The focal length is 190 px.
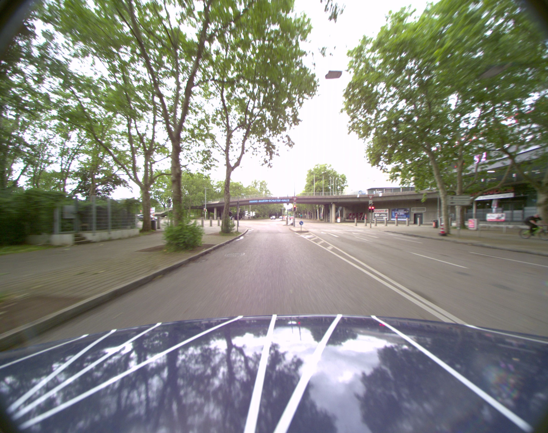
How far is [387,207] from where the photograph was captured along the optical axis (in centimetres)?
4355

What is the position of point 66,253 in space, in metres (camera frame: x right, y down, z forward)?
(-9.23, 1.56, 8.51)

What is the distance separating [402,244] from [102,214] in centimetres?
1839

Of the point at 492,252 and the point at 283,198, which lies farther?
the point at 283,198

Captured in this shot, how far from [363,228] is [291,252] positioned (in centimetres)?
2476

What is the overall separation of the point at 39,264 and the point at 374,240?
17.6m

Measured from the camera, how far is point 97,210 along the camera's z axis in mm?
10902

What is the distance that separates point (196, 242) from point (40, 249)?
25.0ft

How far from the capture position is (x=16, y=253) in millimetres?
8227

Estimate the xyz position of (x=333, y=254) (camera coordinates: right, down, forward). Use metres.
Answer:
(2.68, 1.63, 8.77)

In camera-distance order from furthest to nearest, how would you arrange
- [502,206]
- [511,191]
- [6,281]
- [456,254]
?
[502,206], [511,191], [456,254], [6,281]

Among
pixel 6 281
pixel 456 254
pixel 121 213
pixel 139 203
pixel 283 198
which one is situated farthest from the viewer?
pixel 283 198

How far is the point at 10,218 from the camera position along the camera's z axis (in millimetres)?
8860

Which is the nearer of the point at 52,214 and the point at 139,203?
the point at 52,214

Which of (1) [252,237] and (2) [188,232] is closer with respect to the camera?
(2) [188,232]

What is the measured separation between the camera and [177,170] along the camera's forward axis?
29.9ft

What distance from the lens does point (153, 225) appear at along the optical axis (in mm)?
18304

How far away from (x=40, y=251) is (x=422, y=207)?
49.4 m

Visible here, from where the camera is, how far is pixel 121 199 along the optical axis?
40.9 feet

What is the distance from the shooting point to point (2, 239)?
29.5 ft

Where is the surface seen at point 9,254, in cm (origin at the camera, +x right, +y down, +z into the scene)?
(-1114, 148, 806)

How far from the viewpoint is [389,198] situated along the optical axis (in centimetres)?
3922

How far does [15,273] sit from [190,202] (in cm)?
5696
